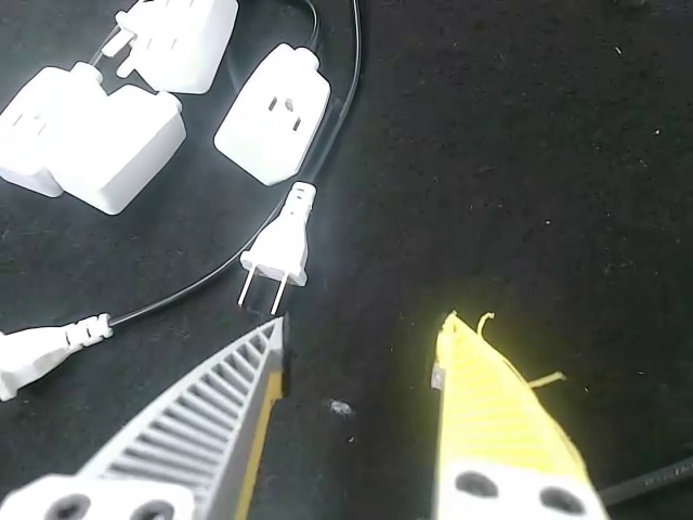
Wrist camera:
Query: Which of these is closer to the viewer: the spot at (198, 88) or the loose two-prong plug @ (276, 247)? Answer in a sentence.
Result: Of the loose two-prong plug @ (276, 247) and the spot at (198, 88), the one nearer the lens is the loose two-prong plug @ (276, 247).
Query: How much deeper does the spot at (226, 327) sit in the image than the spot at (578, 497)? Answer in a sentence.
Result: How much farther the spot at (226, 327) is than the spot at (578, 497) from the camera: 10.7 cm.
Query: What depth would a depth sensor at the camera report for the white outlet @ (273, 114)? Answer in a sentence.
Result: The white outlet @ (273, 114) lies at roughly 18.4 cm from the camera.
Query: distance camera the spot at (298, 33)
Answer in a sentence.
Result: The z-distance from the camera to the spot at (298, 33) is 23.3 cm.
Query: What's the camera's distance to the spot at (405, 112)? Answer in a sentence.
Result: Measured from the camera, the spot at (405, 112) is 21.5 cm away.
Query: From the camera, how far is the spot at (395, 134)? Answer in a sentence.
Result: The camera is separated from the spot at (395, 134) by 21.0 cm.
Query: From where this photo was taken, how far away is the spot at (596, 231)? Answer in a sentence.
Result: The depth of the spot at (596, 231) is 18.9 cm.
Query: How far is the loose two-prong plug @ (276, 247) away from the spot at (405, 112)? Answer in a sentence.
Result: The vector from the loose two-prong plug @ (276, 247) to the spot at (405, 112) has a length of 8.8 cm.
